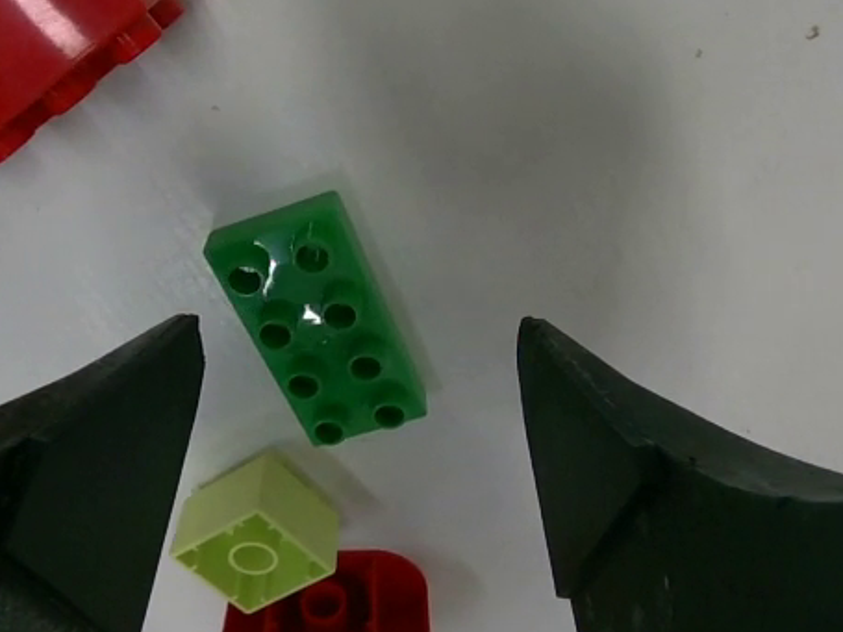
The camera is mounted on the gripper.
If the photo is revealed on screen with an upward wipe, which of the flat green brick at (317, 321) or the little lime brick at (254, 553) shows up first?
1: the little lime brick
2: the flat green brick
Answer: 1
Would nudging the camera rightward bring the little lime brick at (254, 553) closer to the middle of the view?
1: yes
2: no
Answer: 2
